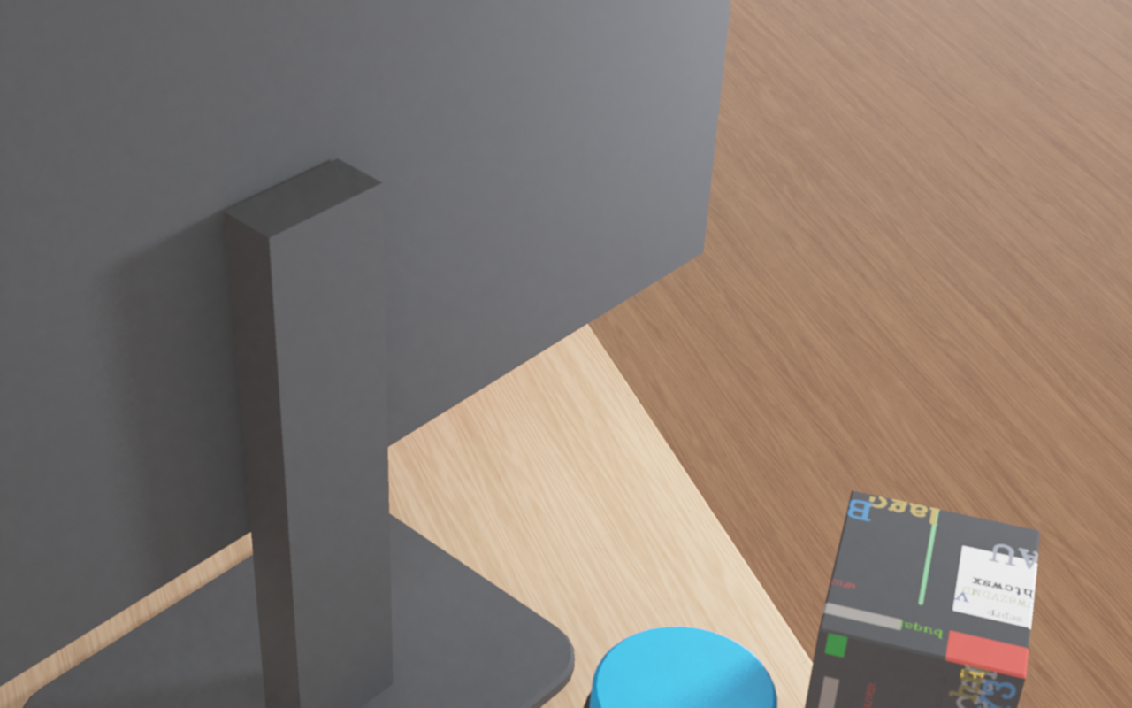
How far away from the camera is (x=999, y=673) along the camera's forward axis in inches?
22.53

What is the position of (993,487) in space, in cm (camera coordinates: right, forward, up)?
(56.7, 230.9, -17.6)

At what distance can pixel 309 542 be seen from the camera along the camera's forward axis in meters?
0.714

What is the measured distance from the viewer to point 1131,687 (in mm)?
2028

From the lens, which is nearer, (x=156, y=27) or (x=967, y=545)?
(x=156, y=27)

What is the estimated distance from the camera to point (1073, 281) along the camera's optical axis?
2.719 metres

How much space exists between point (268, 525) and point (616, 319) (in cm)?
188.6

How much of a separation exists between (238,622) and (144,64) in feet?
1.137

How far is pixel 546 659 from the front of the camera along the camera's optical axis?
0.828m

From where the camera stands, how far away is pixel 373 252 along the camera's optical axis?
2.182 feet

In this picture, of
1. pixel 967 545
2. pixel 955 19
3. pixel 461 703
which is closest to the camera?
pixel 967 545

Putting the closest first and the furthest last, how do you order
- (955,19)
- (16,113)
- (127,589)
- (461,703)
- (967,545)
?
(16,113) < (967,545) < (127,589) < (461,703) < (955,19)

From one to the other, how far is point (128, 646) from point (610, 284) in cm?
28.8

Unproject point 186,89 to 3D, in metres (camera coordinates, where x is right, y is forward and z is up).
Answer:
(-0.129, 0.594, 0.090)

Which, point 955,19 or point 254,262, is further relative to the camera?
point 955,19

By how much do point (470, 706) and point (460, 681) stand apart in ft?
0.055

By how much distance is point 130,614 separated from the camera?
0.853 metres

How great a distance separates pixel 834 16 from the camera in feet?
11.347

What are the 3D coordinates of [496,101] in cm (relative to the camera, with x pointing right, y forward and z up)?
(-2.9, 72.6, 10.5)

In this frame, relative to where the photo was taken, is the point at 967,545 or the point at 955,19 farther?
the point at 955,19

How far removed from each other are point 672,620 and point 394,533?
0.149 metres

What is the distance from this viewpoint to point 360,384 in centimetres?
69.4

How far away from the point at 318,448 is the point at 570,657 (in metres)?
0.202
